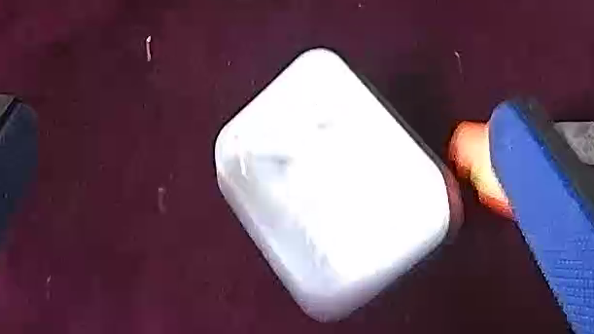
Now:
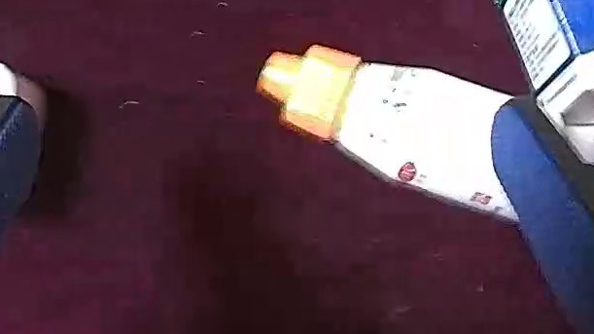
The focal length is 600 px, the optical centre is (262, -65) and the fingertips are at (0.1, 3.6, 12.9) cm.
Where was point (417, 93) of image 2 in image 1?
out of view
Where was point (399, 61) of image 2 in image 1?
[580, 116]
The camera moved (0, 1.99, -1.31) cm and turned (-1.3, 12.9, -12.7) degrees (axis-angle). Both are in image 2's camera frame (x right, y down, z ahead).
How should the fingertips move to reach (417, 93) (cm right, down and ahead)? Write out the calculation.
Match in image 1: out of view, so can't triangulate
Estimated depth ≈ 12.6 cm
Right of the camera ≈ 3.4 cm
Down from the camera ≈ 3.5 cm
Offset = (right, down, depth) − fingertips = (3.4, 3.5, 12.6) − (0.1, 3.6, 12.9) = (3.3, -0.1, -0.3) cm
Would the fingertips close on that exact spot? maybe
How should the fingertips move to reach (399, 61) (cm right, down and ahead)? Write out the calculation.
Match in image 1: (580, 116)
Lens distortion: too large to triangulate
Estimated depth ≈ 15.3 cm
Right of the camera = (x − centre x) × depth ÷ focal length = (399 − 262) × 15.3 ÷ 600 = 3.5 cm
Down from the camera = (y − centre y) × depth ÷ focal length = (61 − (-65)) × 15.3 ÷ 600 = 3.2 cm
Offset = (right, down, depth) − fingertips = (3.5, 3.2, 15.3) − (0.1, 3.6, 12.9) = (3.4, -0.4, 2.4) cm
Would the fingertips close on that exact spot? no
